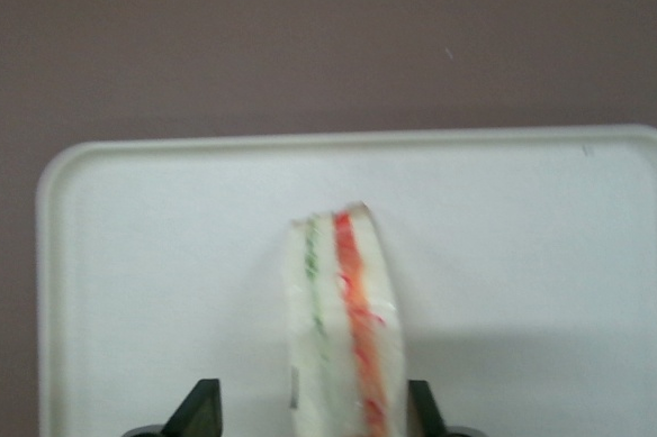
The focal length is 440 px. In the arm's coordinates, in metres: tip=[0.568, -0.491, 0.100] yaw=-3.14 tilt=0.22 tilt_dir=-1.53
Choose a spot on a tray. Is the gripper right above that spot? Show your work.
Tray: at (527, 261)
Spot straight below the gripper: (320, 379)
Error right in the image ≈ 0.117 m
Error up in the image ≈ 0.054 m
Image right, in the arm's axes = (cos(yaw), sin(yaw)) = (cos(-3.14), sin(-3.14)) = (-1.000, -0.002)
Image up, in the arm's axes = (-sin(yaw), cos(yaw)) = (0.002, -1.000)
Move = error right × image right + error up × image up = 0.117 × (-1.000, -0.002) + 0.054 × (0.002, -1.000) = (-0.117, -0.054) m
Target = tip + move = (0.568, -0.491) + (-0.117, -0.054) = (0.451, -0.545) m
Length of the move = √((-0.117)² + (-0.054)²) = 0.129 m
Lined up (within 0.02 m)? 0.129 ≥ 0.02, so no
